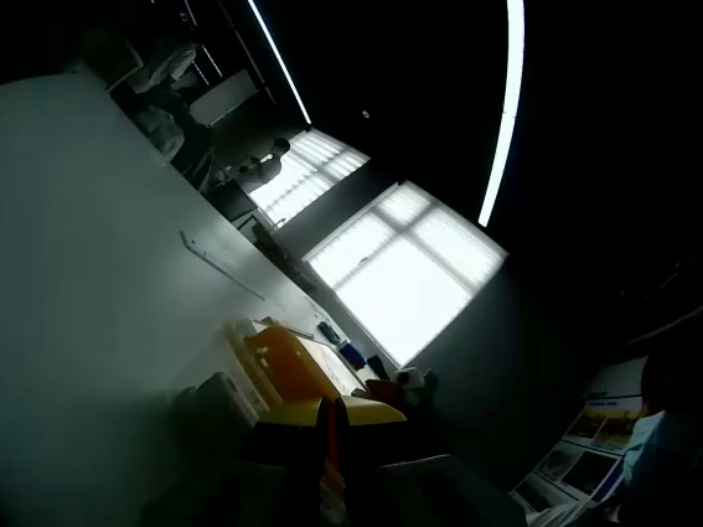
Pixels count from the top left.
**Question:** I'd like to know the distance between the point at (470, 262) and the point at (358, 190).
1. 23.8 feet 2. 5.8 feet 3. 48.4 feet 4. 11.7 feet
**Answer:** 2

**Question:** Please give distance of the point at (398, 215) from the point at (424, 218).
1. 1.7 feet 2. 1.1 feet 3. 2.8 feet
**Answer:** 2

**Question:** Estimate the distance between the camera and the point at (424, 218).
1. 10.2 feet 2. 18.4 feet 3. 33.5 feet 4. 5.6 feet
**Answer:** 1

